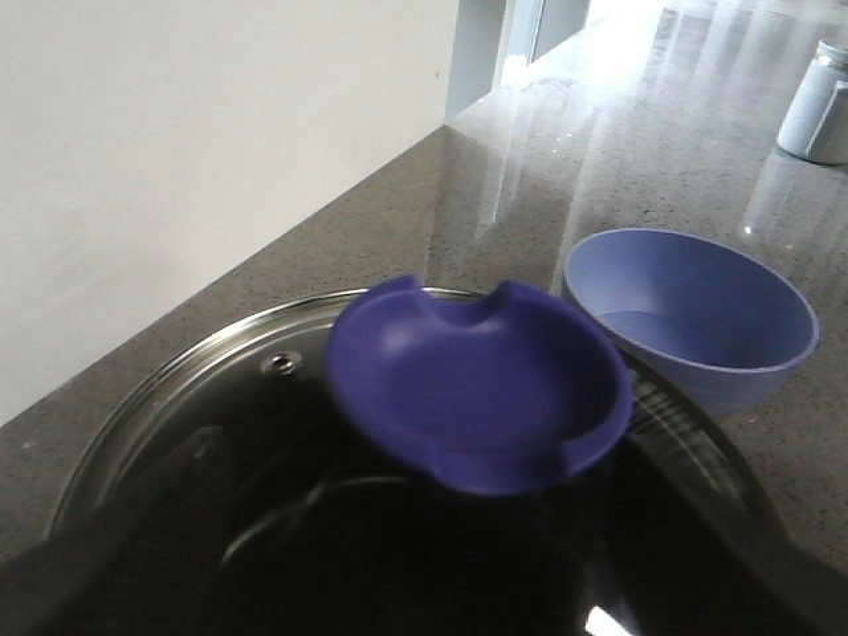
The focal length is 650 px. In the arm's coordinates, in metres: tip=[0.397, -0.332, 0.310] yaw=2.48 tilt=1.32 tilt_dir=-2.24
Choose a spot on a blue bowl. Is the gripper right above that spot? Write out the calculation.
Blue bowl: pixel (725, 327)
Spot straight below the gripper: (422, 477)
Error right in the picture ≈ 0.215 m
Error up in the picture ≈ 0.273 m
Picture right, in the arm's axes = (cos(yaw), sin(yaw)) = (cos(2.48), sin(2.48)) = (-0.789, 0.614)
Picture up, in the arm's axes = (-sin(yaw), cos(yaw)) = (-0.614, -0.789)
Move = error right * picture right + error up * picture up = 0.215 * (-0.789, 0.614) + 0.273 * (-0.614, -0.789) = (-0.337, -0.083) m
Target = tip + move = (0.397, -0.332) + (-0.337, -0.083) = (0.060, -0.415) m
Distance to move = sqrt((-0.337)^2 + (-0.083)^2) = 0.347 m
Lined up (within 0.02 m)? 0.347 >= 0.02, so no
